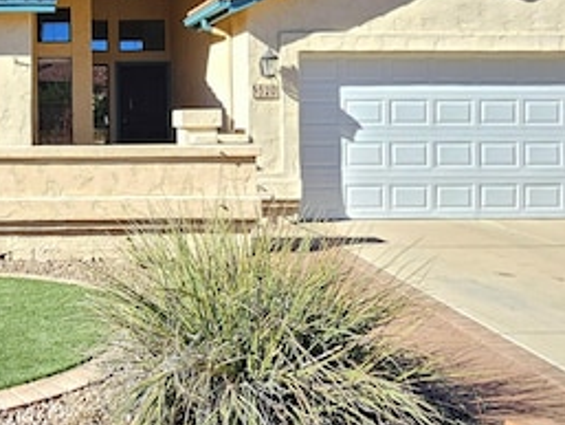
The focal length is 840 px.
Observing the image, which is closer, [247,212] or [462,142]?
[247,212]

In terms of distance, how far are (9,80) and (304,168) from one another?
5.33 meters

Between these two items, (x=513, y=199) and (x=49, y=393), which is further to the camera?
(x=513, y=199)

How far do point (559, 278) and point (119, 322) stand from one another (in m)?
6.43

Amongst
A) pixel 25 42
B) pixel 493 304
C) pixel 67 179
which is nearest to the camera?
pixel 493 304

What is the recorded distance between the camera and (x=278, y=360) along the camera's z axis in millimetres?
4681

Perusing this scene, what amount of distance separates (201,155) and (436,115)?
4561 mm

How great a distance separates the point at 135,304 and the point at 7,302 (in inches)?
137

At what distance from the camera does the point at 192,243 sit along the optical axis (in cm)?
547

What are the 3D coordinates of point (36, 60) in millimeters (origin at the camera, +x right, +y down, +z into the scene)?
(-4725, -2925, 15559)

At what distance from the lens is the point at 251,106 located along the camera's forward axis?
13275 millimetres

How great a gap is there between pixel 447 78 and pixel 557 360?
25.9 feet

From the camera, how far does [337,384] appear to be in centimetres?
458

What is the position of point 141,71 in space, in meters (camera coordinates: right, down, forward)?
(-3.21, -3.22, 18.86)

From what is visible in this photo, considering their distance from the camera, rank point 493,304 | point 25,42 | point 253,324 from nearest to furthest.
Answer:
point 253,324 < point 493,304 < point 25,42

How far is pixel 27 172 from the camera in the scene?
1078 centimetres

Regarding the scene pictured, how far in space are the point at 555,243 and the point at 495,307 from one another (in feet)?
13.3

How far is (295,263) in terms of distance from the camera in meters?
5.36

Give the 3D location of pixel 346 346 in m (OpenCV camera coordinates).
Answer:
(0.33, 0.74, 4.85)

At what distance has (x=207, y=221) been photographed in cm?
663

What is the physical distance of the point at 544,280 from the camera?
10.1 meters

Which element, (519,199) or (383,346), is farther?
(519,199)

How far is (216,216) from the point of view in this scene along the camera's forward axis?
5765 millimetres
